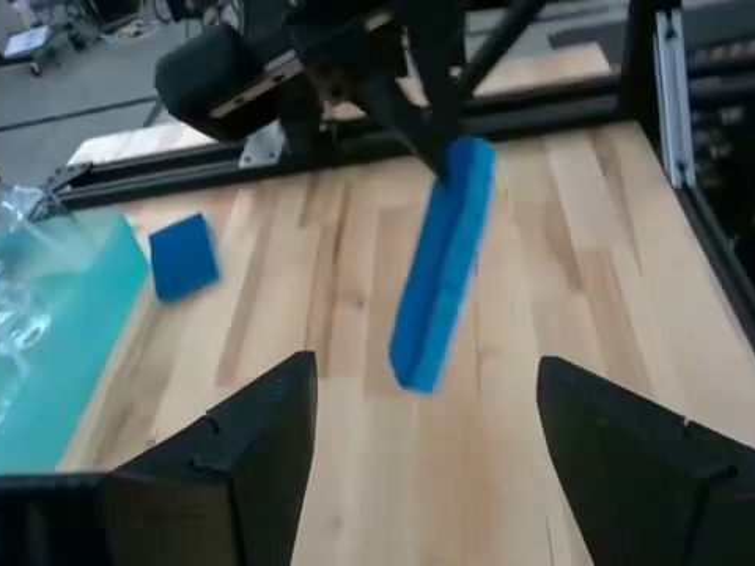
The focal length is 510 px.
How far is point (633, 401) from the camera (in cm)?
8.3
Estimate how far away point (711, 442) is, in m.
0.069
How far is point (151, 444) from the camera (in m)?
0.404
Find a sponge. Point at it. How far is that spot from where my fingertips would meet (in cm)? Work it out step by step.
Where the fingertips would meet: at (433, 376), depth ≈ 11.0 cm
Sponge: at (184, 261), depth ≈ 52.2 cm
Ahead = object depth − fingertip depth = 52.2 − 11.0 = 41.2 cm
Right of the fingertips ≈ -21.7 cm
Down from the fingertips ≈ -4.5 cm
Straight-line distance = √(ahead² + right² + down²) = √(41.2² + (-21.7)² + (-4.5)²) = 46.8 cm
